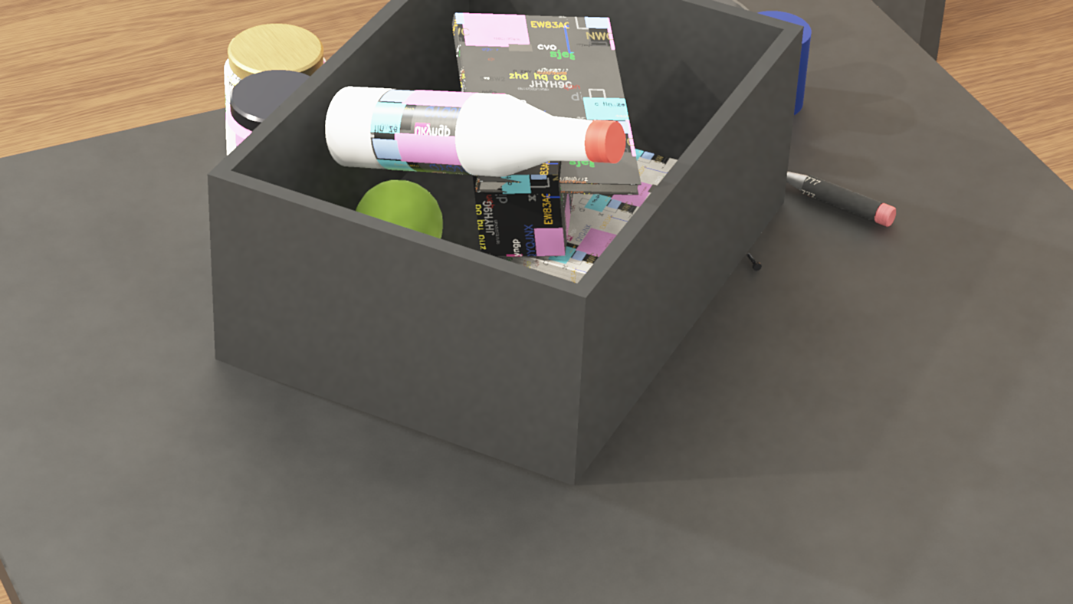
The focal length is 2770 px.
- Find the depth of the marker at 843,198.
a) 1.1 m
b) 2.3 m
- b)
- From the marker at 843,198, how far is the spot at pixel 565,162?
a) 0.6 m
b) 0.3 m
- b)
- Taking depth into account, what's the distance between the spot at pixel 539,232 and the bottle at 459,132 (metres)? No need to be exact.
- 0.1 m
